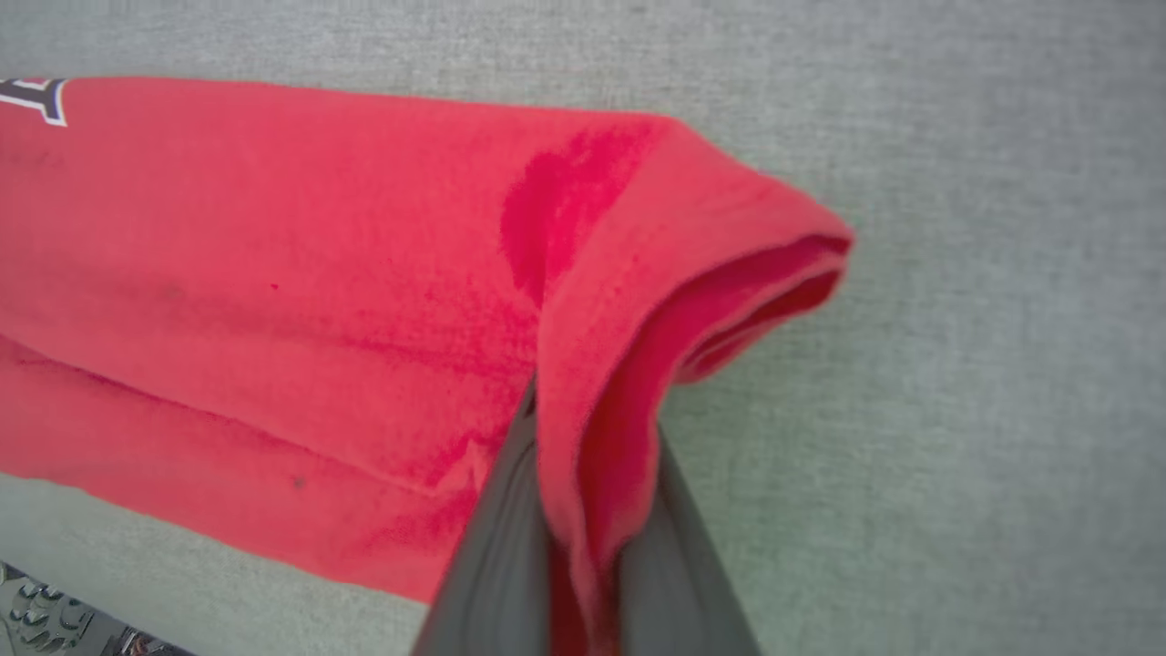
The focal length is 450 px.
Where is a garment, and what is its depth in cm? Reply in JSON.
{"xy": [310, 262], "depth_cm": 12.3}
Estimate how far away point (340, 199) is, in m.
0.120
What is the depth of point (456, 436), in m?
0.114
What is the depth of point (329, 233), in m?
0.121
